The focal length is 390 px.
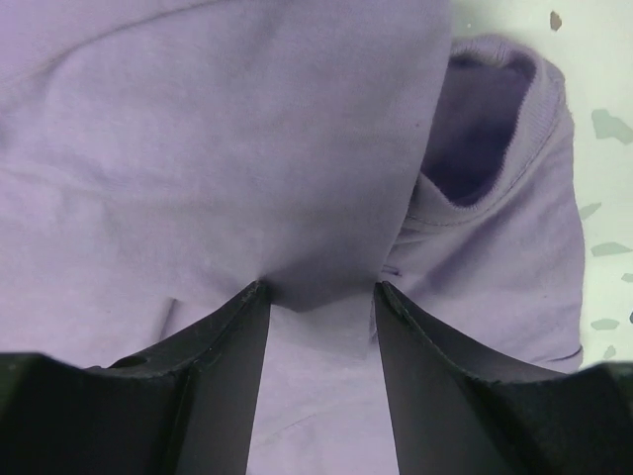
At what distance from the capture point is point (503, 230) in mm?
140

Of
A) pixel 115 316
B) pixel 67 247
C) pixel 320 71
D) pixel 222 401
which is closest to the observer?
pixel 222 401

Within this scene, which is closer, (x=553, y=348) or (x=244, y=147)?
(x=244, y=147)

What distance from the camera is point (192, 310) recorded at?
0.17m

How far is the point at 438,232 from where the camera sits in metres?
0.14

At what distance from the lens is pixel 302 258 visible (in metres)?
0.14

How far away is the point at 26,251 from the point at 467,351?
17.5cm

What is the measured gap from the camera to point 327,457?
0.772ft

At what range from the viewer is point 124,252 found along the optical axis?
0.15 metres

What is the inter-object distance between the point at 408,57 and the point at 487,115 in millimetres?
31

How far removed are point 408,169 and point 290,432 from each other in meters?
0.17

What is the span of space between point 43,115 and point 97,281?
0.239 feet

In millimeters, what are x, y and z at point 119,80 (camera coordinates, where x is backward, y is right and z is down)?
(-112, -60, -47)

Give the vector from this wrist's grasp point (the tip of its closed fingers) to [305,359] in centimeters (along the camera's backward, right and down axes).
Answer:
(-3.7, -0.8, 3.8)

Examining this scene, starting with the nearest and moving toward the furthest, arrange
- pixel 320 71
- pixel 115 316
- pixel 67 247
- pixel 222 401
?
pixel 222 401 → pixel 320 71 → pixel 67 247 → pixel 115 316

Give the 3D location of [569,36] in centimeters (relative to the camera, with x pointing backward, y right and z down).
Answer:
(-11.3, 7.2, -6.1)

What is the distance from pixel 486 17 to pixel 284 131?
2.66 inches

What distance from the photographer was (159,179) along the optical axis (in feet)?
0.42

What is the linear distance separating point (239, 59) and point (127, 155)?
5.0 centimetres

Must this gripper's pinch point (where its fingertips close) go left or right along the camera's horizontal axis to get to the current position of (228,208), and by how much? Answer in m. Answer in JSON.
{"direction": "left", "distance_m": 0.031}

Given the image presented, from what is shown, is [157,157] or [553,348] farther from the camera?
[553,348]

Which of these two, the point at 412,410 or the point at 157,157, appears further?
the point at 157,157

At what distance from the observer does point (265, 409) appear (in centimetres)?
20.9

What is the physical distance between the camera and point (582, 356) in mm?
174

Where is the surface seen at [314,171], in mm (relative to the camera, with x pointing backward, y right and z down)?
(-122, -3, -22)

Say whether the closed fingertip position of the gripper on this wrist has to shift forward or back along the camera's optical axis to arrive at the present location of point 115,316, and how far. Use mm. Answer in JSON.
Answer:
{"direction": "forward", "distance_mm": 28}

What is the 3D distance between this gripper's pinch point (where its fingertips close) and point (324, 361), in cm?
5.2
